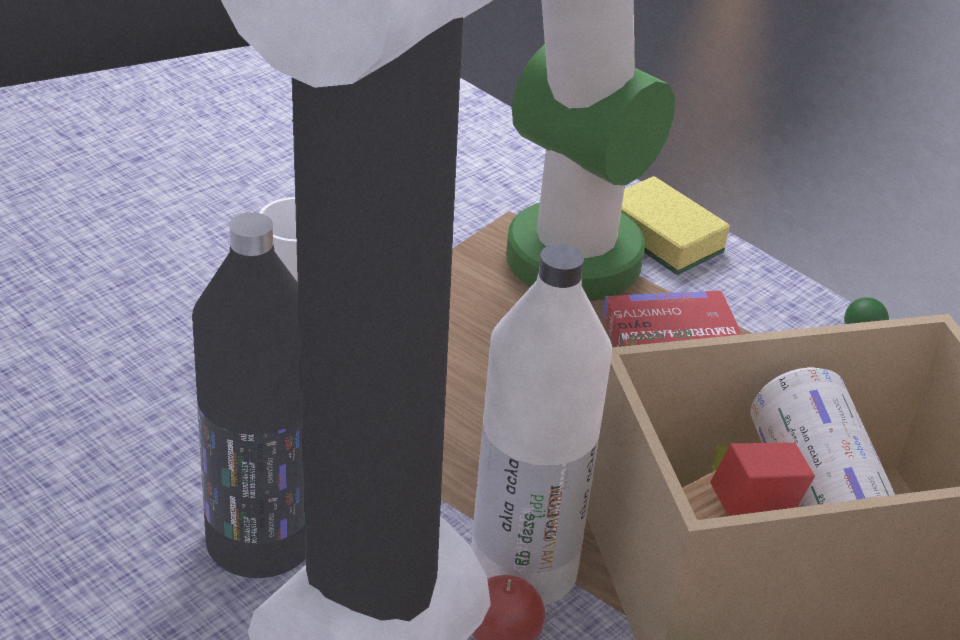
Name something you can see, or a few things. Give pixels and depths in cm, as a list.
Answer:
- block [761, 477]: 111.7 cm

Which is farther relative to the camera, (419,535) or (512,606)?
(512,606)

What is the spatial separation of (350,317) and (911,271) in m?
2.163

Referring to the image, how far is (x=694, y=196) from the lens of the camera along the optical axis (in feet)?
9.626

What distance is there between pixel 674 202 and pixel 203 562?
661 mm

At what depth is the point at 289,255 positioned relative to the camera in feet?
4.639

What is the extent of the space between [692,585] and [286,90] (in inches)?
37.01

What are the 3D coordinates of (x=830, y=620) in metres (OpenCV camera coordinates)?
(0.264, 0.227, 1.159)

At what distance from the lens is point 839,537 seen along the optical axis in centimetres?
109.9

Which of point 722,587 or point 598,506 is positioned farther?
point 598,506

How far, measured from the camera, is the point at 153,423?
4.439 feet

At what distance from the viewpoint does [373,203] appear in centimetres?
75.7

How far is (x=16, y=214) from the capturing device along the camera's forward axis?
1586mm

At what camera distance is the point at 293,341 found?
1089 millimetres

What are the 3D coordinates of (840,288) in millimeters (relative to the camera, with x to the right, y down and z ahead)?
(640, -56, 2731)

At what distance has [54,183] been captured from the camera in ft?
5.363

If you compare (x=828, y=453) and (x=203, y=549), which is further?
(x=203, y=549)

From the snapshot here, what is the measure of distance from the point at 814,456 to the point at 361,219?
1.728 feet
